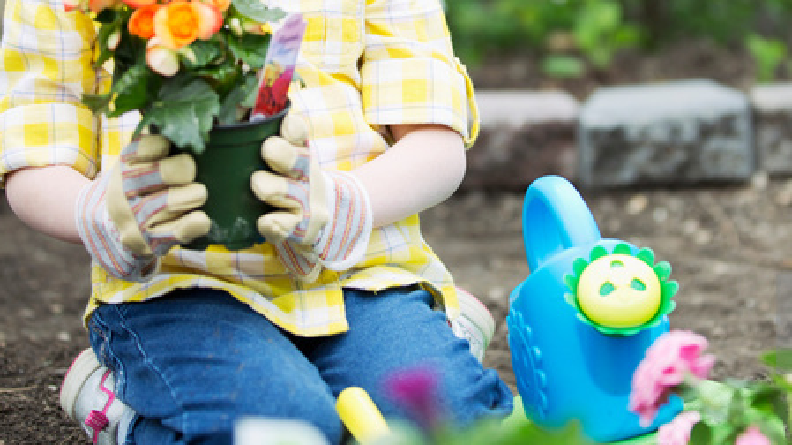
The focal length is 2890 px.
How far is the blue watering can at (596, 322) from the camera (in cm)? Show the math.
Edge pixels: (560, 176), (563, 426)
Physical size ≈ 33.9 cm
Size in the image = √((563 - 560)² + (426 - 176)²) = 250 px
Depth = focal length · physical size / size in the image = 2890 · 33.9 / 250 = 391.9 cm
